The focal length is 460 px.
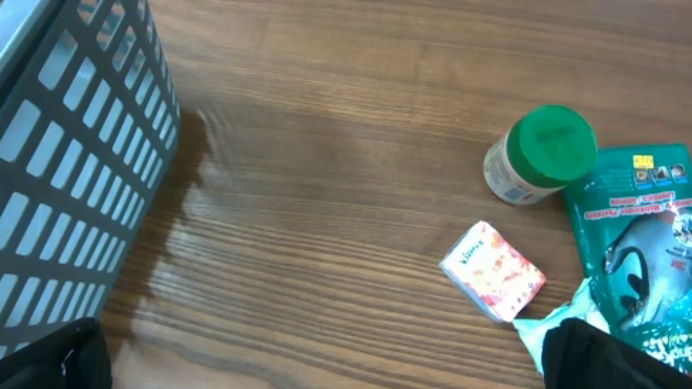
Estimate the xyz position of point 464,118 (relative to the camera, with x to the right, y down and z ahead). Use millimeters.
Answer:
(120, -77, 469)

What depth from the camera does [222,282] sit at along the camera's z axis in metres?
0.411

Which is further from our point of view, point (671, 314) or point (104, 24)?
point (671, 314)

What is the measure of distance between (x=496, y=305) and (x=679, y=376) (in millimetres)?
340

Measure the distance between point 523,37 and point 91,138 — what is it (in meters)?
0.439

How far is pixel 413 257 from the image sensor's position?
1.405 ft

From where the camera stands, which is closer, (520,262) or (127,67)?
(127,67)

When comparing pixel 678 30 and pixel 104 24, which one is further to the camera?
pixel 678 30

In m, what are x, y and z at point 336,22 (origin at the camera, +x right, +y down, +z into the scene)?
(-0.010, -0.186, 0.491)

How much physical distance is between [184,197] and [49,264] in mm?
182

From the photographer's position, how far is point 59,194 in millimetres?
236

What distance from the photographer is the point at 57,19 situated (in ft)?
0.528

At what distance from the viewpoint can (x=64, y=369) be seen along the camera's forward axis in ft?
0.263

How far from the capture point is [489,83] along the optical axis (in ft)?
1.582

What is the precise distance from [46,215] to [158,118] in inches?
5.47

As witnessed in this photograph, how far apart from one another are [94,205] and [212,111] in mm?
192

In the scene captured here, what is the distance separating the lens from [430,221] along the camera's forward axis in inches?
17.26

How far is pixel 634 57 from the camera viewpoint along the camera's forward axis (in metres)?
0.502

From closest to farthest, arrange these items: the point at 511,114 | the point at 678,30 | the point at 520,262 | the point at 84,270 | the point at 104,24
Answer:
the point at 104,24 < the point at 84,270 < the point at 520,262 < the point at 511,114 < the point at 678,30

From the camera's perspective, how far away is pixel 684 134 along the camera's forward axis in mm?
480

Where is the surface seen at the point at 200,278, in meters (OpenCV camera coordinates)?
(-0.130, 0.075, 0.410)

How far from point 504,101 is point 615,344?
0.430 m

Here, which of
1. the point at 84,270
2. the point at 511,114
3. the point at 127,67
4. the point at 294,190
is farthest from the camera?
the point at 511,114
